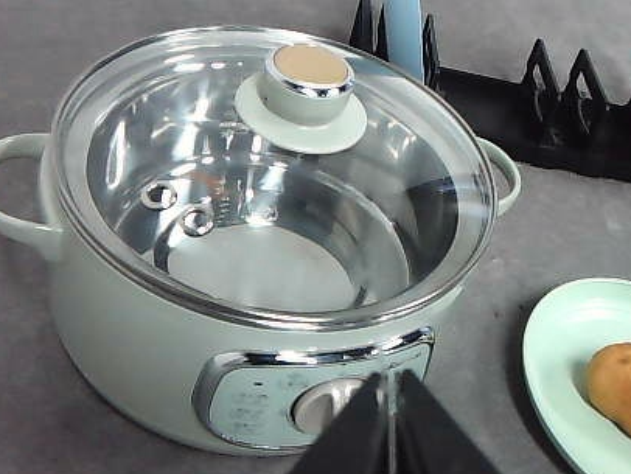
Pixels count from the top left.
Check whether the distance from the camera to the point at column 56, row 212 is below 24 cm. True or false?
false
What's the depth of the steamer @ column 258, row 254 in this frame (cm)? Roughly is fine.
51 cm
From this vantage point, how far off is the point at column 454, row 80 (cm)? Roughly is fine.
74 cm
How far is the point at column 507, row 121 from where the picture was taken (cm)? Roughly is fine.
71 cm
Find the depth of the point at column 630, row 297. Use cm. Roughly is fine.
55 cm
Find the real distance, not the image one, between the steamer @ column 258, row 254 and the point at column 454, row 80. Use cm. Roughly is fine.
35 cm
